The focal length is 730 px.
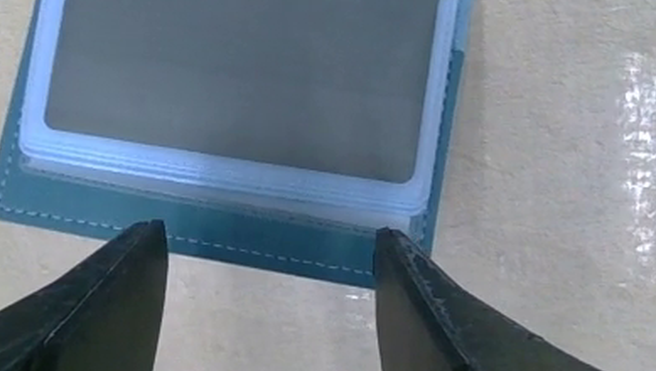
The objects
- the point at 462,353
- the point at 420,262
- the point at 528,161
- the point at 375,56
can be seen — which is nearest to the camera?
the point at 462,353

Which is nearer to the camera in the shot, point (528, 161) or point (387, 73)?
point (387, 73)

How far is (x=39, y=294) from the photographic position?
0.340ft

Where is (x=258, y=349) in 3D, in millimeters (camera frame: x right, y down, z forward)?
(-20, 47, 211)

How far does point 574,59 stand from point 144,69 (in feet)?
0.339

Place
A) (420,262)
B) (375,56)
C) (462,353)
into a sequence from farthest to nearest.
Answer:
(375,56) → (420,262) → (462,353)

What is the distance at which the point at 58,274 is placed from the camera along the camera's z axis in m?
0.210

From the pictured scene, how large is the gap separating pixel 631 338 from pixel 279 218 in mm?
103

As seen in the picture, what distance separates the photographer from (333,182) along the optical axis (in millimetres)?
167

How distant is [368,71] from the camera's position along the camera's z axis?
0.164 m

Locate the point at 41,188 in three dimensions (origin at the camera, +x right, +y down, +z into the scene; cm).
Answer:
(-6.8, 0.0, 17.1)

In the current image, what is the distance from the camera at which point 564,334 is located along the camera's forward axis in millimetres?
201

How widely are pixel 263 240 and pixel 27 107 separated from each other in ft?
0.212

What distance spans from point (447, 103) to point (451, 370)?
0.102 meters

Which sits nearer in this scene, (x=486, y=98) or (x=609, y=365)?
(x=486, y=98)

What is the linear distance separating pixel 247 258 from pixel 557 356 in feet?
0.313

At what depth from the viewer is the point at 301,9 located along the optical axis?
0.163 metres

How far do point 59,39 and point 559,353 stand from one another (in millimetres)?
132

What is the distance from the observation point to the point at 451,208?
192mm

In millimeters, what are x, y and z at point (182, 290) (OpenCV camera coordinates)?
(-41, 29, 207)

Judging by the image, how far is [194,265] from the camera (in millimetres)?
204

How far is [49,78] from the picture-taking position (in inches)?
6.62
